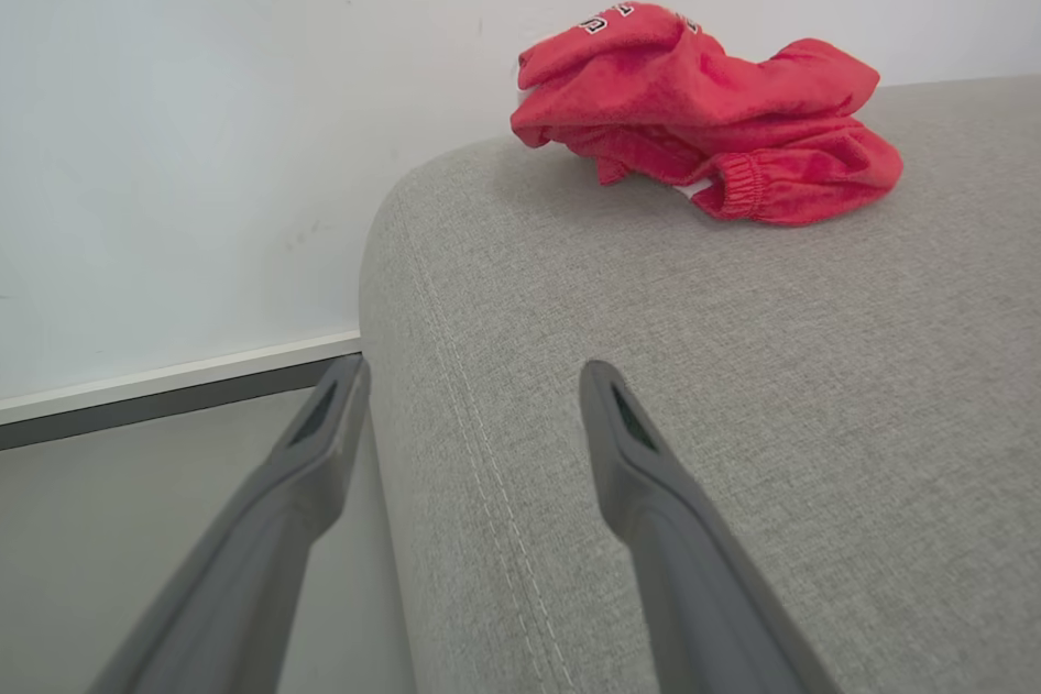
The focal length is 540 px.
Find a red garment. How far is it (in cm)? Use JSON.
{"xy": [702, 117], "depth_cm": 21.4}
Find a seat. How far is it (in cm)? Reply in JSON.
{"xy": [880, 430], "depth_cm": 16.5}
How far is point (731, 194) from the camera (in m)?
0.232
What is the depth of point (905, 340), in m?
0.188
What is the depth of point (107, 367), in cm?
57.5
